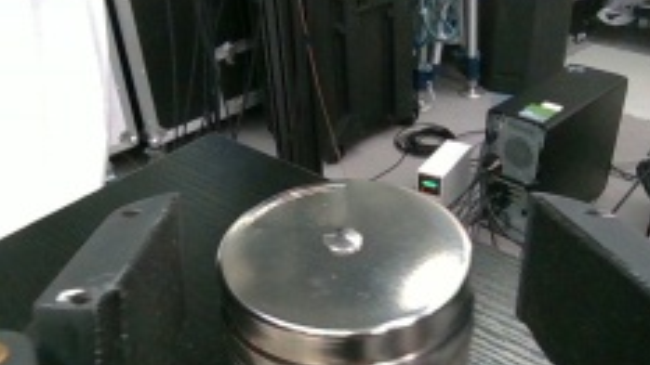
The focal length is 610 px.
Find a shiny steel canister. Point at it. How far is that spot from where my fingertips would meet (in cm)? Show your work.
Where the fingertips would meet: at (346, 236), depth: about 11.2 cm
Shiny steel canister: at (344, 254), depth: about 9.8 cm
Ahead = object depth - fingertip depth = 9.8 - 11.2 = -1.4 cm
Right of the fingertips: about -0.1 cm
Down from the fingertips: about 0.2 cm
Total distance = sqrt(ahead^2 + right^2 + down^2) = sqrt((-1.4)^2 + (-0.1)^2 + 0.2^2) = 1.4 cm
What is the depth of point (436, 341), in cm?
7.3
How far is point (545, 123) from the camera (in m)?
1.41
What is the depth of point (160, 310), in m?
0.09
